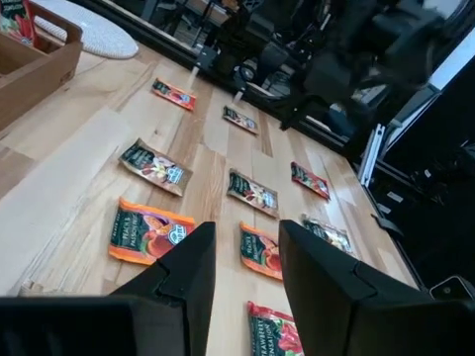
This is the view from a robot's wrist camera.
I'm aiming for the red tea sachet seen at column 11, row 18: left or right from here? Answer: left
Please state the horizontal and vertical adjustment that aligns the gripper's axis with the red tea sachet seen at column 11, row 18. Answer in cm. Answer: left: 23.3 cm, up: 10.4 cm
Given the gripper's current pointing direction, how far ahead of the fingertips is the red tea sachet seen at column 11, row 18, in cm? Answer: ~27.7 cm
